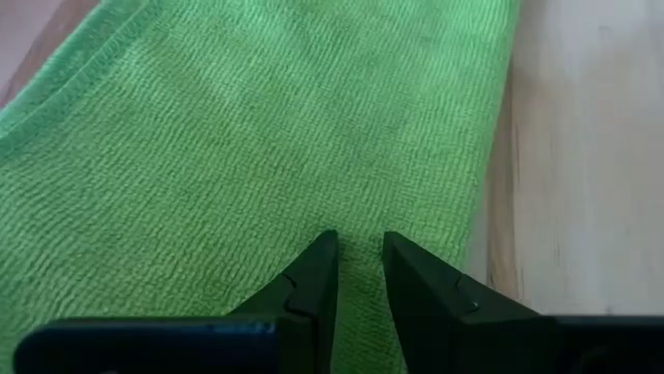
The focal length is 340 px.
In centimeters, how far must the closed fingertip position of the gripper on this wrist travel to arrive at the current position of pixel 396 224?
1.3

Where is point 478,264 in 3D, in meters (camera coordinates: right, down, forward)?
(0.048, 0.025, 0.112)

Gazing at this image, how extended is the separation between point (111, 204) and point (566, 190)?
15.8 centimetres

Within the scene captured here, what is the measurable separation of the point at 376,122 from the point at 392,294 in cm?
5.9

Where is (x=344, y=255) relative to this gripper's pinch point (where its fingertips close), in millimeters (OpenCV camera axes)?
(-7, 1, -6)

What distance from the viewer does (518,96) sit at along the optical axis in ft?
0.46

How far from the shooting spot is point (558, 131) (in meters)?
0.14

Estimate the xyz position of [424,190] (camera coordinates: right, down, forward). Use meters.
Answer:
(0.030, 0.000, 0.111)

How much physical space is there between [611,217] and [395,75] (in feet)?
0.33

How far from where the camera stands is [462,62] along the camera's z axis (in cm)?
12.7

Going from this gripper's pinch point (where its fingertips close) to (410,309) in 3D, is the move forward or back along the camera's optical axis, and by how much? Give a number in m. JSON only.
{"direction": "back", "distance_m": 0.030}

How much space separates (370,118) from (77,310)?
0.341ft

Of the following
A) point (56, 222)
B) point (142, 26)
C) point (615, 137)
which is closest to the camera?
point (56, 222)

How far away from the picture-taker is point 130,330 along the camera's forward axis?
0.03m

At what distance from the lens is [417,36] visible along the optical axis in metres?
0.13

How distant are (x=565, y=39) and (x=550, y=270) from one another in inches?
4.40

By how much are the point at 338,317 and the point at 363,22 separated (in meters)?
0.11

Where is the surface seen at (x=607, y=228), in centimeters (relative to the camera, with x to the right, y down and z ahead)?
(10.3, 1.4, 12.6)

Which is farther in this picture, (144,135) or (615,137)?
(615,137)

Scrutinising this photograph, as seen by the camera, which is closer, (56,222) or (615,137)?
(56,222)

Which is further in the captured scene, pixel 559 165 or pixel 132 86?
pixel 559 165

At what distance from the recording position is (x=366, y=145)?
115 mm

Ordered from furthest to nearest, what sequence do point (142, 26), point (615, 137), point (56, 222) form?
point (615, 137), point (142, 26), point (56, 222)

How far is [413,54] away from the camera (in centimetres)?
12.8

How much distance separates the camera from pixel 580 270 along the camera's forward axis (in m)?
0.12

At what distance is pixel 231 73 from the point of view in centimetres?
11.7

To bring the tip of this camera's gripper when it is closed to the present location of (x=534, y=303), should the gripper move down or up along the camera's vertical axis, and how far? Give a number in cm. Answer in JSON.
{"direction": "down", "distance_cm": 1.9}
